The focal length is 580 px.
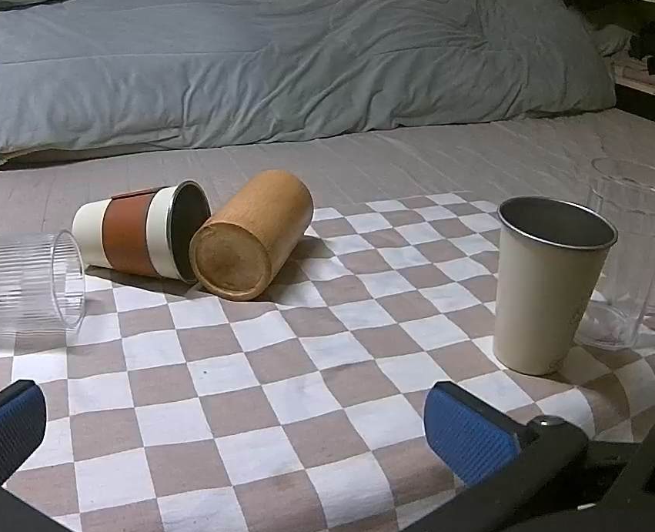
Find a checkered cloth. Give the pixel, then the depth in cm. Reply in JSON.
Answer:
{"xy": [237, 383], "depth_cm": 35.3}

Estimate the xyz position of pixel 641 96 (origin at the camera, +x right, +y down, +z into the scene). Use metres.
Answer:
(0.956, -0.485, 1.482)

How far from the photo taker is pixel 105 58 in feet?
3.240

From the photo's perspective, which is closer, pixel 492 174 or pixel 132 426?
pixel 132 426

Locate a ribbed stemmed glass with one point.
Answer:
(14, 279)

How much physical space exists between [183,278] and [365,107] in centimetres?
86.1

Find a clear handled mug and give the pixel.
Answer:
(633, 252)

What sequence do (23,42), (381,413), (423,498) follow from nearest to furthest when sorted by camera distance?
(423,498), (381,413), (23,42)

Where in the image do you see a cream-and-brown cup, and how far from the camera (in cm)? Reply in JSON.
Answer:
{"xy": [141, 229], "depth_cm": 42.3}

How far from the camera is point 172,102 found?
1.027 metres

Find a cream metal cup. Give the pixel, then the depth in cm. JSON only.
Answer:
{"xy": [549, 294], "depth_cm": 33.9}

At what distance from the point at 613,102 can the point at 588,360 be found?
4.410ft

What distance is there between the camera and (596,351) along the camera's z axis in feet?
1.311

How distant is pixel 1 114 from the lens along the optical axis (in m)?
0.880

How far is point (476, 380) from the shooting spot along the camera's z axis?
0.368 m

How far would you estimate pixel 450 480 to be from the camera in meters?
0.302

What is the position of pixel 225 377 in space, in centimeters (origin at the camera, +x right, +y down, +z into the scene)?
(-6.4, 7.1, 35.8)

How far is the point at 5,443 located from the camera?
4.40 inches

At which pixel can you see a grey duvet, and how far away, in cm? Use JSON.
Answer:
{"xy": [237, 59], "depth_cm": 109.4}

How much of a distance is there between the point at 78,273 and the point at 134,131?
662mm

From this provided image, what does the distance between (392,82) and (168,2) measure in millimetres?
531

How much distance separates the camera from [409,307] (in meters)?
0.443
